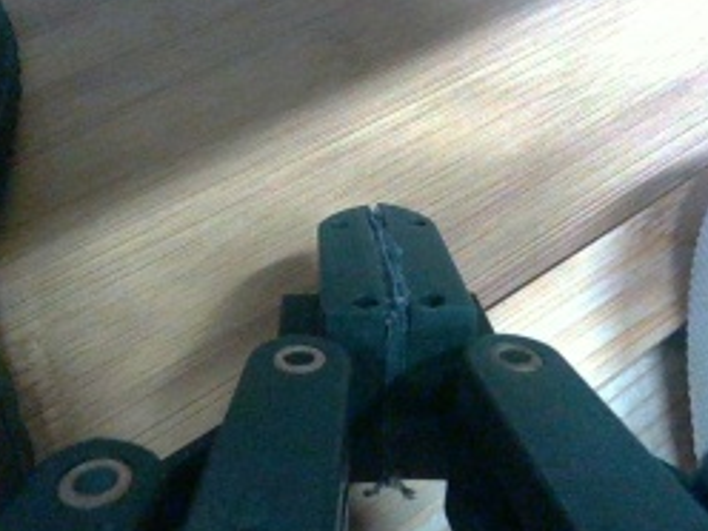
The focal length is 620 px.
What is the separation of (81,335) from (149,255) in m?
0.020

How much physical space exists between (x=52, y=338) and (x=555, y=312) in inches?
3.57

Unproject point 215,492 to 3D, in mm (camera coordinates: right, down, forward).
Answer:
(-12, 19, 53)

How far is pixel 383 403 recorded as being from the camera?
0.079 m

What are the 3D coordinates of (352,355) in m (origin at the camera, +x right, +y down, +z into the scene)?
(0.000, 0.011, 0.077)

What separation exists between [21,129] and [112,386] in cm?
6.9

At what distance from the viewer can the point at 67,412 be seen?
0.104m

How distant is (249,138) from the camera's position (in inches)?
5.34

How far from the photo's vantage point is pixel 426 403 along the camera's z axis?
79 mm

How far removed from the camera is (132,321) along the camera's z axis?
0.371 ft

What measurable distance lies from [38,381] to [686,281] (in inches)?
4.57

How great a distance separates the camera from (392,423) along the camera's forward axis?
0.262ft

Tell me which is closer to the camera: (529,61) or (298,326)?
(298,326)

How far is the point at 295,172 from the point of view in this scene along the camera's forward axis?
0.429ft

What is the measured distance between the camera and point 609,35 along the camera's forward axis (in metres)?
0.153

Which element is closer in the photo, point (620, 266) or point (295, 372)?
point (295, 372)

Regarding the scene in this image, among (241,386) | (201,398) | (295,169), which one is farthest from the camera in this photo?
(295,169)

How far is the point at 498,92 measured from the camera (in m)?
0.143

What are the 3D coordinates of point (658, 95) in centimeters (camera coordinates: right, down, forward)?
(6.9, -3.9, 14.3)

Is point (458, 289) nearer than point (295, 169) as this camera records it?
Yes

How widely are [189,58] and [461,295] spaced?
0.104 m

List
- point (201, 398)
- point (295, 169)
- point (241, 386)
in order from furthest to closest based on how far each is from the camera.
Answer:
point (295, 169) → point (201, 398) → point (241, 386)

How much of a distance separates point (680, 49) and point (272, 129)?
99 millimetres
